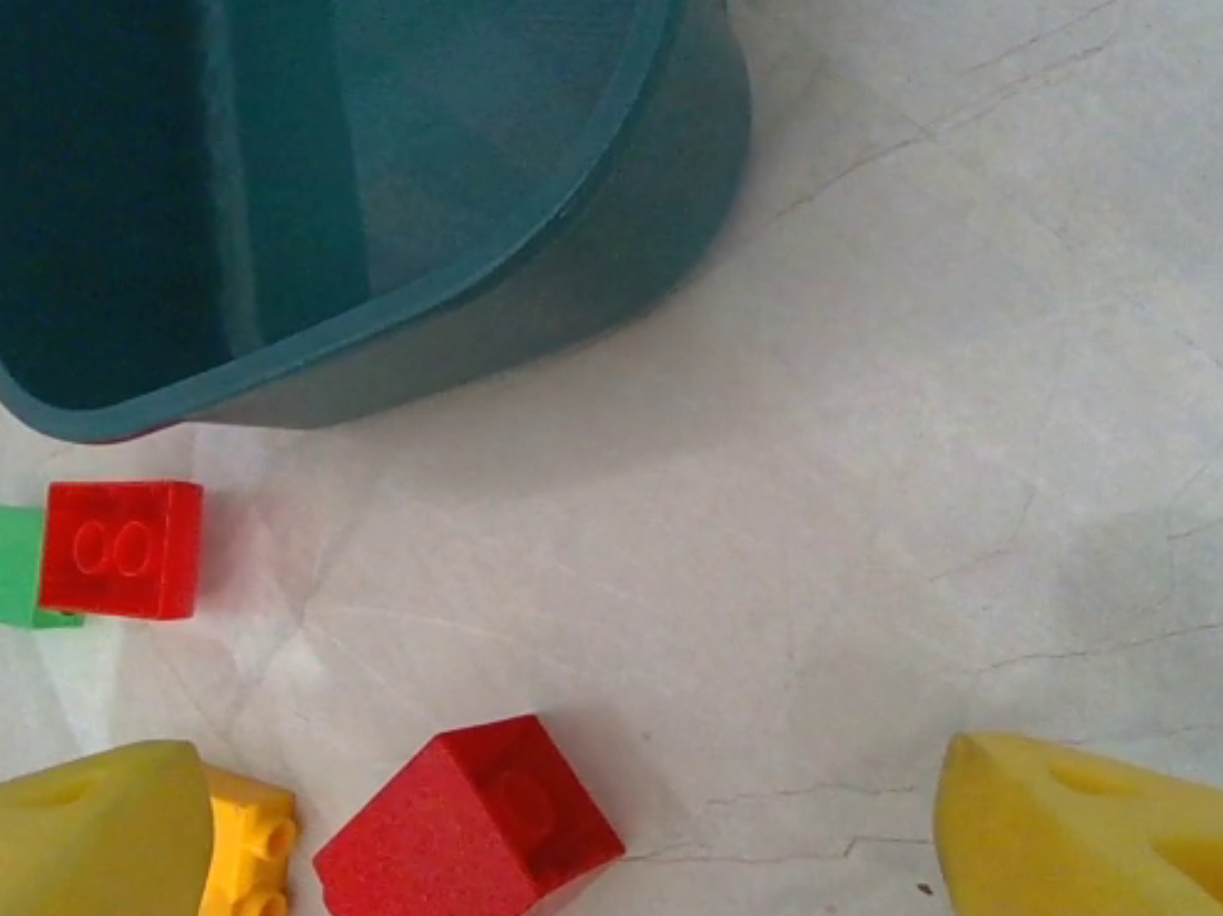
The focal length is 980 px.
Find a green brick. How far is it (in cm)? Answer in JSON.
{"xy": [1, 552], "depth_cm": 26.6}
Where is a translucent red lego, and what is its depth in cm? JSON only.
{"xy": [475, 845], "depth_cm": 16.0}
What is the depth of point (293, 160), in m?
0.245
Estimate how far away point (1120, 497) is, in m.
0.148
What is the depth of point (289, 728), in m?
0.225
